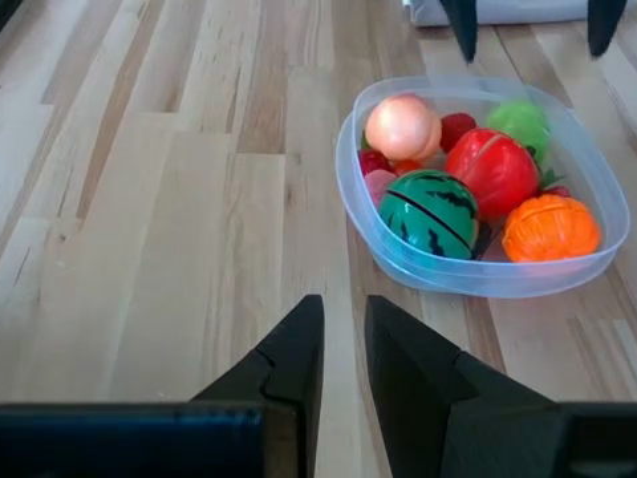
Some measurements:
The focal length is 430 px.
**Turn the image upside down: which of the striped green watermelon ball at pixel 429,214 or the peach-coloured ball at pixel 401,129 would now appear lower?**
the peach-coloured ball

**A crop window starts centred on the image; to move it farther from the striped green watermelon ball at pixel 429,214, should it slide right or left?**
left

